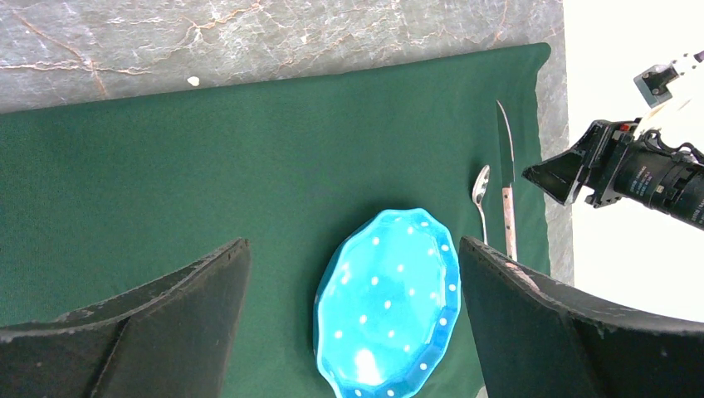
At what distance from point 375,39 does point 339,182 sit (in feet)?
0.47

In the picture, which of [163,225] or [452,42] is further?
[452,42]

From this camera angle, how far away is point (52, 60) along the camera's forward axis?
0.635 ft

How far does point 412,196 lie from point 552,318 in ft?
1.01

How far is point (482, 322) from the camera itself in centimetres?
11.9

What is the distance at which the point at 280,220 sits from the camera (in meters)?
0.28

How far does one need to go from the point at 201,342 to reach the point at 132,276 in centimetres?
15.3

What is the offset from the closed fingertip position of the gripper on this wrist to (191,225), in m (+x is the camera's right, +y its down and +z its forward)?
(-0.111, -0.002, 0.092)

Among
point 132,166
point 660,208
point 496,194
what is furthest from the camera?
point 496,194

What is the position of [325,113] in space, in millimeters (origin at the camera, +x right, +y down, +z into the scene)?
(-27, -73, 299)

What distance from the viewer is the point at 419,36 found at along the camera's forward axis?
381mm

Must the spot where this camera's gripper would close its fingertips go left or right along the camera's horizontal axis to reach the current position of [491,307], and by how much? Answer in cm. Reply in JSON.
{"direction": "right", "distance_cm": 4.4}

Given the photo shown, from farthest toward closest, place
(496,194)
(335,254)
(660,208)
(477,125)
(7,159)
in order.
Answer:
(496,194) > (477,125) > (660,208) > (335,254) > (7,159)

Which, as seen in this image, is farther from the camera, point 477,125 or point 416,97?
point 477,125

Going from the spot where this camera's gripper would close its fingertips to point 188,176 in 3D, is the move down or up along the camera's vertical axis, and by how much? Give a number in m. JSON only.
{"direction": "up", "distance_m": 0.034}

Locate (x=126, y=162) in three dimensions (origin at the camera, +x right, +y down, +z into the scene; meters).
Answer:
(-0.139, -0.023, 0.213)

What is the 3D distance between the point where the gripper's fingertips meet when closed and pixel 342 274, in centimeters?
17.5

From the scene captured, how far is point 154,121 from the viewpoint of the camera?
22.0cm

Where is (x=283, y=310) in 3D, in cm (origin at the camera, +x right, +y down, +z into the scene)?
(-6.1, 9.0, 29.2)

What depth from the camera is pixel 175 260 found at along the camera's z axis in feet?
0.78

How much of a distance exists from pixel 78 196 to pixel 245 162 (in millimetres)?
100

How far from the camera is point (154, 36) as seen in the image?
0.734 feet

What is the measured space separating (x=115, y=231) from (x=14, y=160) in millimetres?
59

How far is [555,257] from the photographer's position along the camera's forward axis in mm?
651

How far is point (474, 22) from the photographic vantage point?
1.456ft

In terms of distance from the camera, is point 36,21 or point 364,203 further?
point 364,203

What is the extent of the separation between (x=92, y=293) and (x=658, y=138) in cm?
52.4
